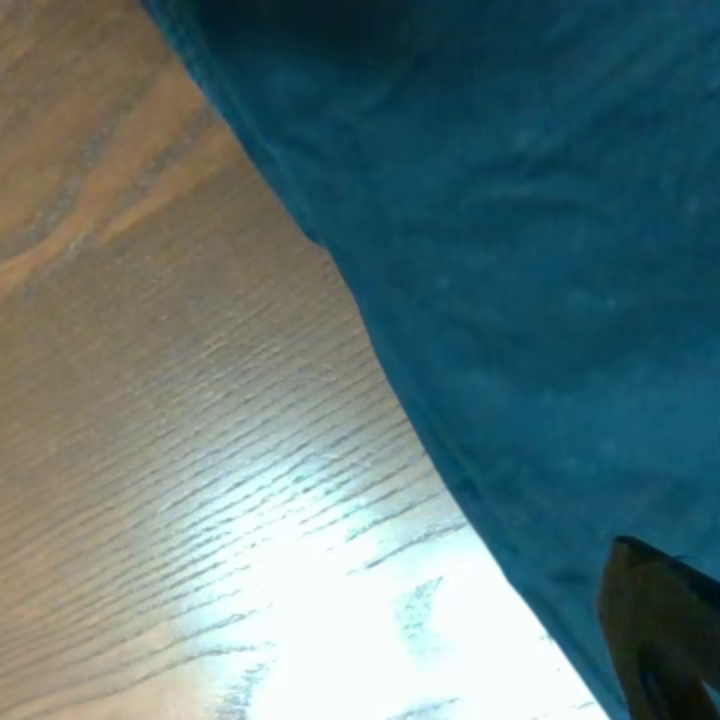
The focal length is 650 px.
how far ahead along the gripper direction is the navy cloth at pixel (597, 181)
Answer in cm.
Close to 15 cm.
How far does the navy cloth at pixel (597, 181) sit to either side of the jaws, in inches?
From here, 4 in to the right.
